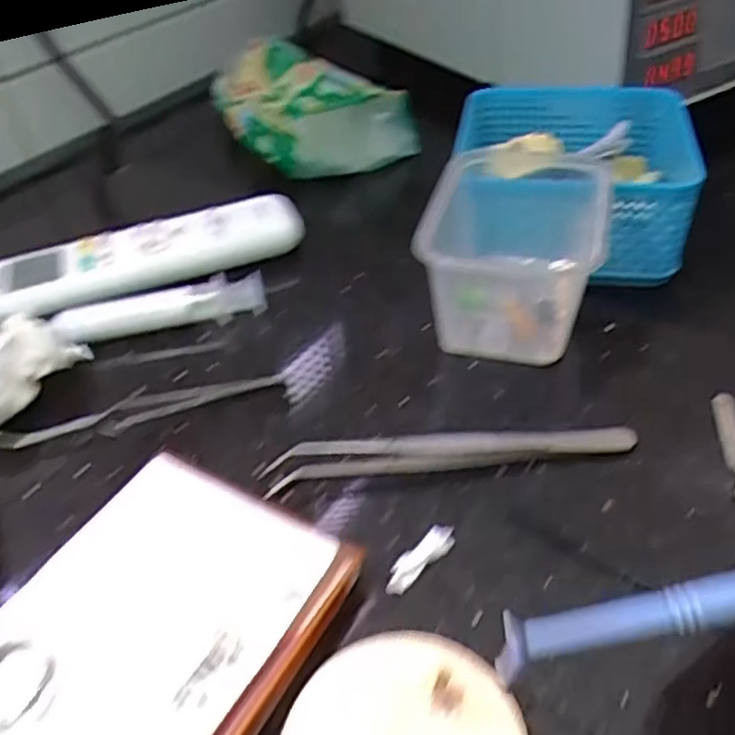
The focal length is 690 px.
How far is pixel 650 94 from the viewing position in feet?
1.436

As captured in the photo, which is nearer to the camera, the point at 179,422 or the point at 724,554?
the point at 724,554

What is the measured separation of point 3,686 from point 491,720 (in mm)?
143

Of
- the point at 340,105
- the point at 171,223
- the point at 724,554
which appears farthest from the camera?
the point at 340,105

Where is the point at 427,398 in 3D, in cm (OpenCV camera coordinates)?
(2.7, 1.4, 30.9)

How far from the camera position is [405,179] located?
0.524m

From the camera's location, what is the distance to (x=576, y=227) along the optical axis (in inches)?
13.91

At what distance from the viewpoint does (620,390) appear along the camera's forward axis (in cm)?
30.1

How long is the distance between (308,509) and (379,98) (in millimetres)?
341

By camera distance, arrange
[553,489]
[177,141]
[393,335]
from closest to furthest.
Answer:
1. [553,489]
2. [393,335]
3. [177,141]

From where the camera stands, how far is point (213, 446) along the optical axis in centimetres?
30.3

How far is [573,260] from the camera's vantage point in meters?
0.363

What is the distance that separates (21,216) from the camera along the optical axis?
0.661 m

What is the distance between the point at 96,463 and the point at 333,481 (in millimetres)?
104

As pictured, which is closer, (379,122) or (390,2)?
(379,122)

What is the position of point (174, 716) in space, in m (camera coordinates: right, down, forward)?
(-0.055, 0.099, 0.195)

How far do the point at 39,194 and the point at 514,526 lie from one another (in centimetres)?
57.7

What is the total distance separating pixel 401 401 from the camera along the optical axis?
0.309m

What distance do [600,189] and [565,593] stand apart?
8.05 inches

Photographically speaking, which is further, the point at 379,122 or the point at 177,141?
the point at 177,141

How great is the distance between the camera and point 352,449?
272mm

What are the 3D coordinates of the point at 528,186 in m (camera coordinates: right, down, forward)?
(0.085, -0.096, 0.366)

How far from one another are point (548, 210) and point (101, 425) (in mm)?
244
